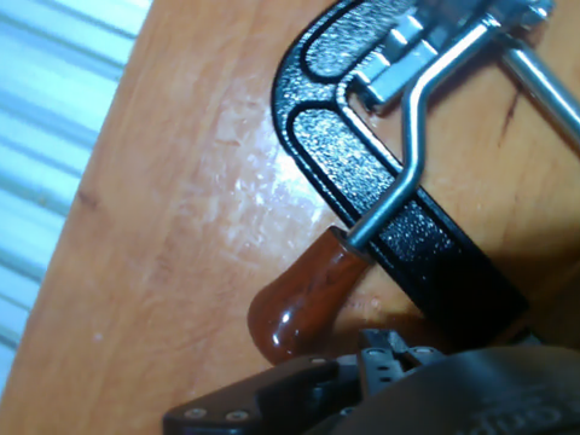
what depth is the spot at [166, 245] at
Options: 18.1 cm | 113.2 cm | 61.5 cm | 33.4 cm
33.4 cm
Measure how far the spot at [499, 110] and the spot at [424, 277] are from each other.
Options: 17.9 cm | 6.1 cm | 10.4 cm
10.4 cm
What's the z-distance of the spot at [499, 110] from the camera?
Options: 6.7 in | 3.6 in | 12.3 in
12.3 in
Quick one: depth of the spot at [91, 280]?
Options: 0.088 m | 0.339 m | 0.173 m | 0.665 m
0.339 m
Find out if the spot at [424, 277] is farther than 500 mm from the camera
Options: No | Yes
No
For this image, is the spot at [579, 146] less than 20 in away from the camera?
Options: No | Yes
Yes
